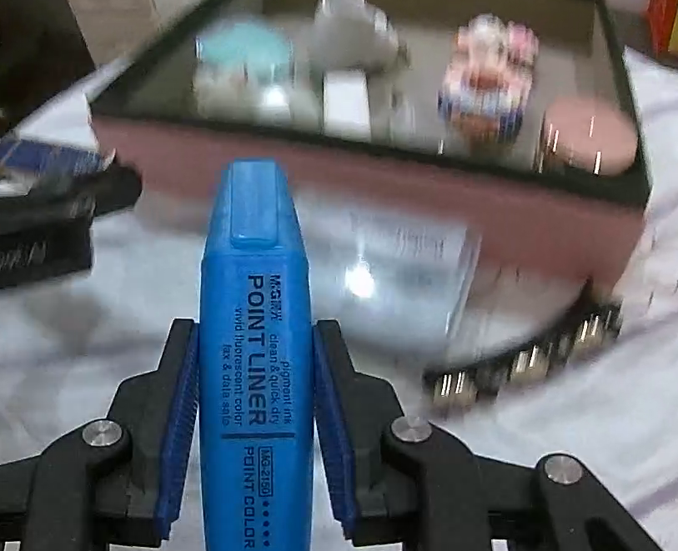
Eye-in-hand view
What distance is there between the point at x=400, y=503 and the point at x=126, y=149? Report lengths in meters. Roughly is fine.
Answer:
0.25 m.
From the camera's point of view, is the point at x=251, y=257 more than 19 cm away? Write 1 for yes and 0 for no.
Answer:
0
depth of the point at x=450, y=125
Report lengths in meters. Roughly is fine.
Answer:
0.27 m.
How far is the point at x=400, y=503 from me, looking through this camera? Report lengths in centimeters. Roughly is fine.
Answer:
8 cm.
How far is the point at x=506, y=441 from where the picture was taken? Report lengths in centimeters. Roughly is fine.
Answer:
18 cm.
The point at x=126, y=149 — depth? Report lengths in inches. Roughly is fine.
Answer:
10 in.
